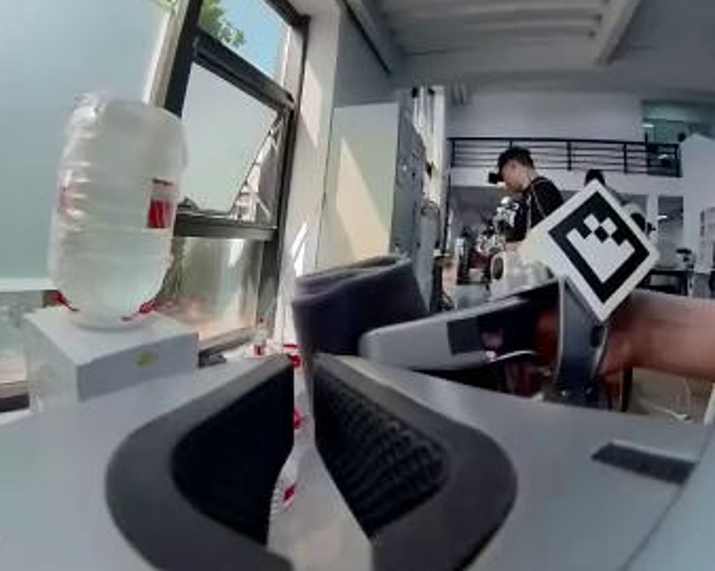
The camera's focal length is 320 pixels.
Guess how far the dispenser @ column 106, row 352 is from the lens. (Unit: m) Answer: 0.484 metres
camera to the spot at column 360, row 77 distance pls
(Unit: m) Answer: 2.019 metres
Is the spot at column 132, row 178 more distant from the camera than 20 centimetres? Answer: yep
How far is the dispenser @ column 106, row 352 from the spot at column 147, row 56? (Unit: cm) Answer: 119.0 centimetres
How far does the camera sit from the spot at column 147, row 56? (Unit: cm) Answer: 88.6 centimetres
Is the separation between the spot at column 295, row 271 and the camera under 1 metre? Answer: nope
